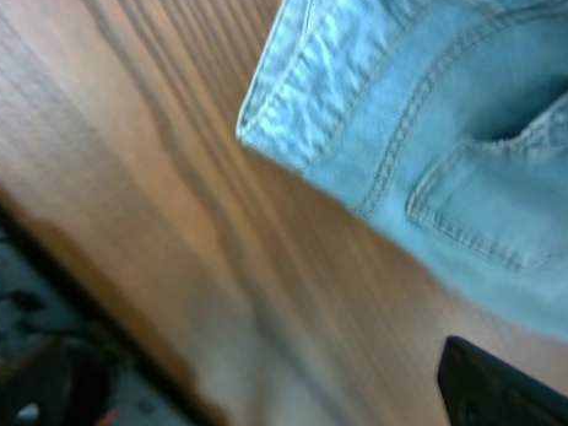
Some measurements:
Query: I wonder if the spot at <303, 372> is further away from the camera than the spot at <48, 232>. Write 1 for yes and 0 for no.
Result: 1
Query: Find the depth of the spot at <351, 220>.
Result: 26.8 cm
Query: The spot at <275, 397> and the spot at <101, 117>: distance?
Result: 24.8 cm
Query: Which of these is closer to the viewer: the spot at <387, 257> or the spot at <101, 117>?
Result: The spot at <101, 117>
